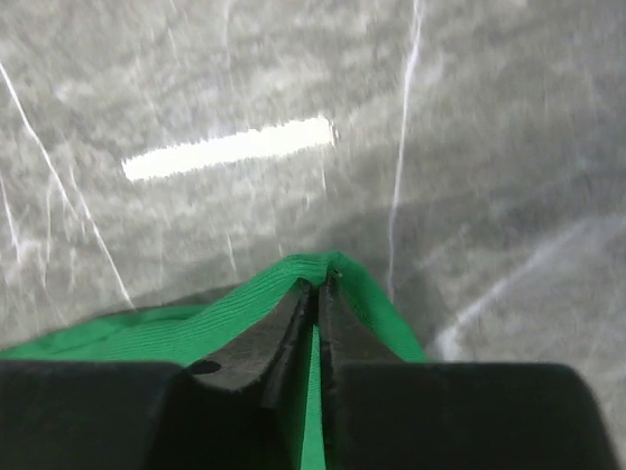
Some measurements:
Give me the range from the camera to the point at (x=268, y=49). (in centimetres) 18.1
Measure how far the point at (x=268, y=49) and the point at (x=10, y=246) are from each other. (in centimetres) 17.4
Measure the straight-line distance from the point at (x=192, y=208) to the point at (x=548, y=60). (in centimetres) 16.1
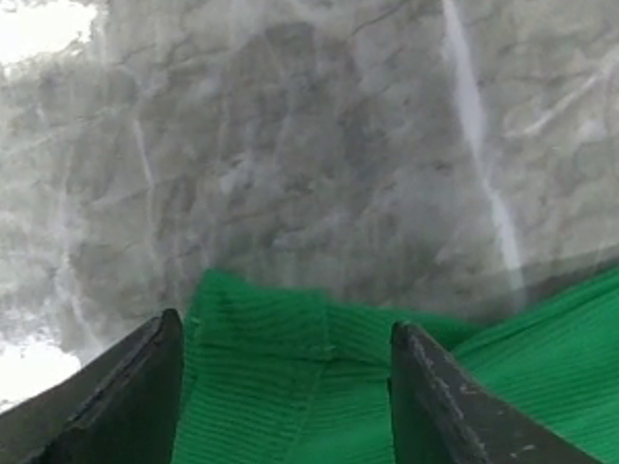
Give me the range from the camera to the point at (x=617, y=386). (in centimetres) 18.8
Measure how far the point at (x=121, y=183) and the point at (x=617, y=386) are from each other. (in centimetres) 12.2
Measure the straight-line distance from the point at (x=208, y=166) to the point at (x=40, y=108). (in centimetres) 3.4
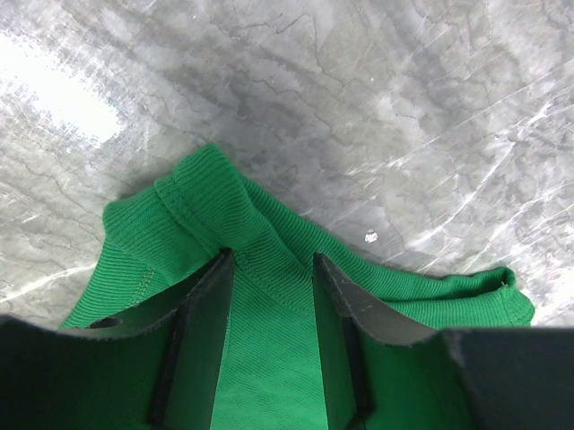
Give me the range from the camera to the point at (x=229, y=93). (in centimetres) 11.9
Measure how far the point at (x=352, y=68) and the point at (x=39, y=69) are from each other. (in centimetres) 10.0
Measure the straight-line distance from the point at (x=73, y=81) to the point at (x=531, y=214). (in centimetres) 20.8
